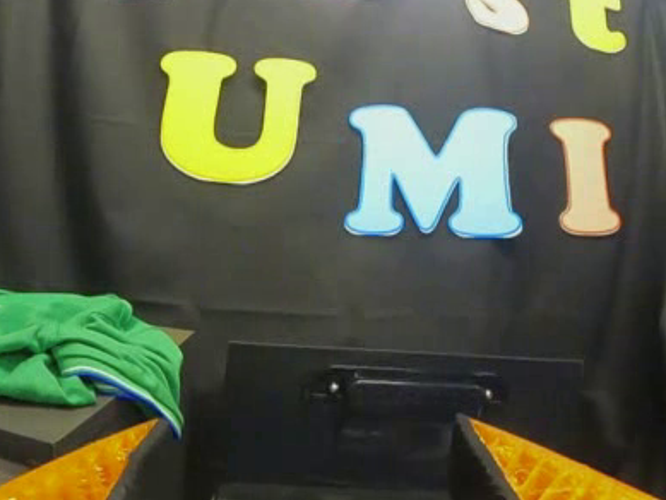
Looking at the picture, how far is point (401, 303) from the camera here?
1.089 m

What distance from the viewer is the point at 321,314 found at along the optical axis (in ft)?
3.523

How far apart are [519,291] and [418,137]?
1.391 ft

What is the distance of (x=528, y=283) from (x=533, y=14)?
750 millimetres

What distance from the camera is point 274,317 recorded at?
1064mm

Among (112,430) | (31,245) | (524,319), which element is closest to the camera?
(112,430)

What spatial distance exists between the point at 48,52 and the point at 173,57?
273 mm

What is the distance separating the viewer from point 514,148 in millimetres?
1146

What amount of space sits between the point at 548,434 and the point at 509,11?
1.128 meters

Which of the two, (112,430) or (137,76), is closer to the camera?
(112,430)

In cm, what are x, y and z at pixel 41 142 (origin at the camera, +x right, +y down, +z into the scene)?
(-57.4, -23.3, 98.1)

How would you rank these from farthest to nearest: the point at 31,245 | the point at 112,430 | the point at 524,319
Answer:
the point at 524,319 > the point at 31,245 > the point at 112,430

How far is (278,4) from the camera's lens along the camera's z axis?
114.0 cm

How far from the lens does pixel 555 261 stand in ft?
3.745

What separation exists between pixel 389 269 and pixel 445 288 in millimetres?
122

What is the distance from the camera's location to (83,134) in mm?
1009

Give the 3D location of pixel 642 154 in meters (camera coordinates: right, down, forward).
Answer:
(0.747, -0.248, 1.186)

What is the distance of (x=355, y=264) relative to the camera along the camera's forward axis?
1093 millimetres

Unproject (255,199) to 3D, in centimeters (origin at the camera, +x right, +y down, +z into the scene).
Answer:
(-15.1, -11.3, 109.1)

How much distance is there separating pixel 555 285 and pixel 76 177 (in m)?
1.020

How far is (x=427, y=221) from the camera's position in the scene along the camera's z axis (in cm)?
110.9

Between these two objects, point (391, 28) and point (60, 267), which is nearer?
point (60, 267)

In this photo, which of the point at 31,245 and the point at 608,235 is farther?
the point at 608,235
